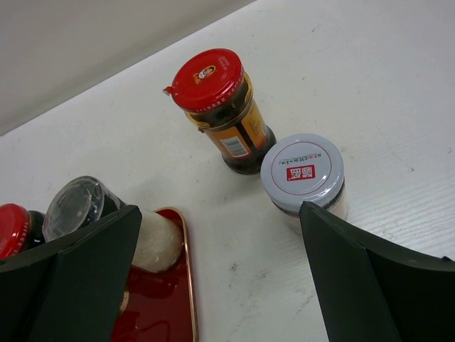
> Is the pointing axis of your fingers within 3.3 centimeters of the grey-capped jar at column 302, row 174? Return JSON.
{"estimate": false}
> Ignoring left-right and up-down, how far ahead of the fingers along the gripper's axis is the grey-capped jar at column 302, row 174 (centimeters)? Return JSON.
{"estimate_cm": 5.0}
